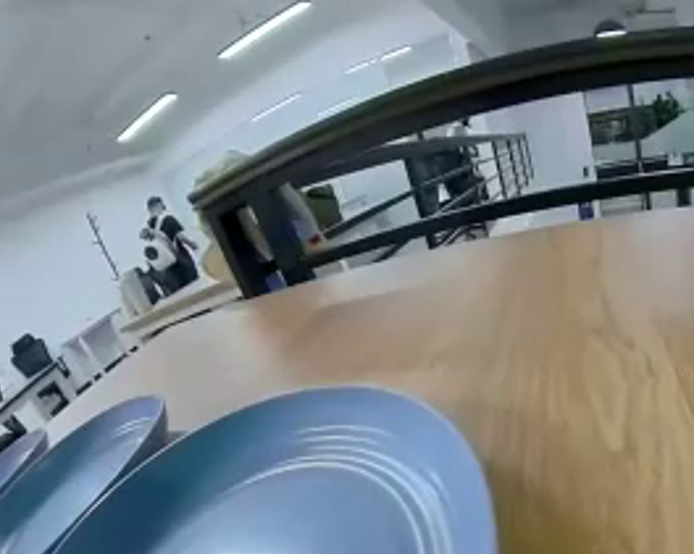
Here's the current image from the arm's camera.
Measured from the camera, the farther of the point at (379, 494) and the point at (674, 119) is the point at (674, 119).
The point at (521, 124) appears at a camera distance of 6.0 metres.
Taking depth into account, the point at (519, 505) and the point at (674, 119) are 7.3 metres apart.
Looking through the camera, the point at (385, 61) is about 4.9 metres away.
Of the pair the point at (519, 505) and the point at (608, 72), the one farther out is the point at (608, 72).
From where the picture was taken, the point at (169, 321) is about 1.7 metres away.
